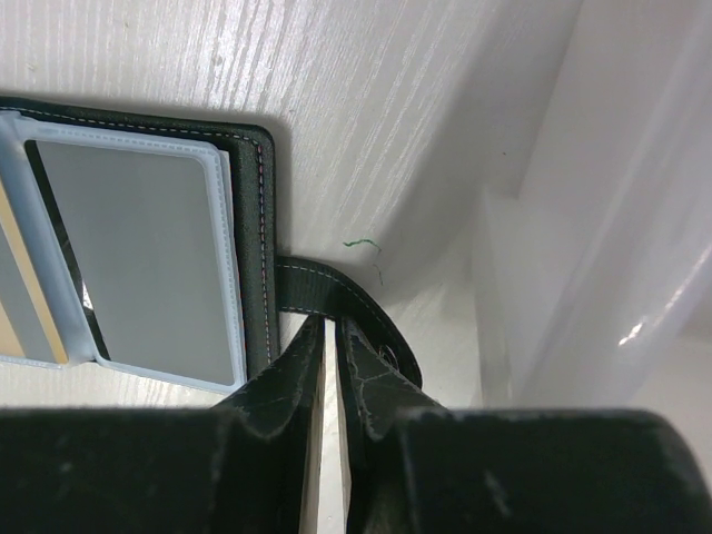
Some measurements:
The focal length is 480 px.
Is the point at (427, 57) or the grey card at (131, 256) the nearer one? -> point at (427, 57)
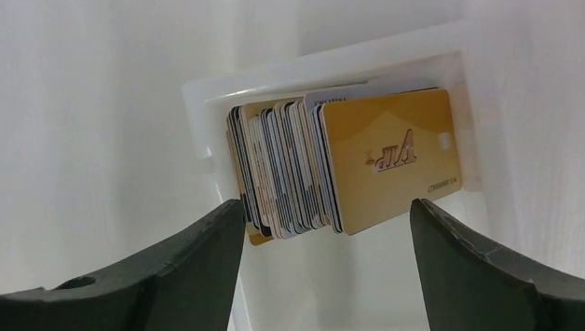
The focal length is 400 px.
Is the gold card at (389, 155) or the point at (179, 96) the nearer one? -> gold card at (389, 155)
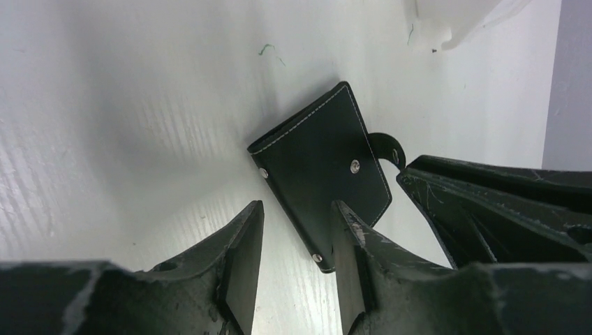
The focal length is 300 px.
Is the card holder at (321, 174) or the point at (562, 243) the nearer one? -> point at (562, 243)
